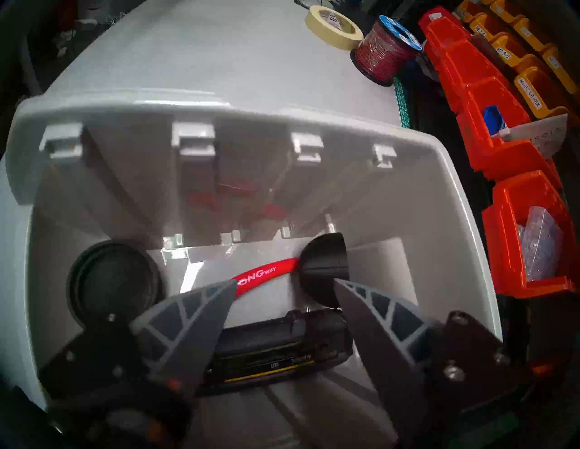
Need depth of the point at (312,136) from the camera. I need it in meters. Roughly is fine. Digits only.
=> 0.09
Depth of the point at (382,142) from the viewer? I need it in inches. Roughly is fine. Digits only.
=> 4
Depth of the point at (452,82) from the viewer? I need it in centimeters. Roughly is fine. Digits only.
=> 24
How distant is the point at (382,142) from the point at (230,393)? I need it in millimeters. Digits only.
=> 188
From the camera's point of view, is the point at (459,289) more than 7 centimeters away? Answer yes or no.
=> yes
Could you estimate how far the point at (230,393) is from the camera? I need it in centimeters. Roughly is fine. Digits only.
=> 14
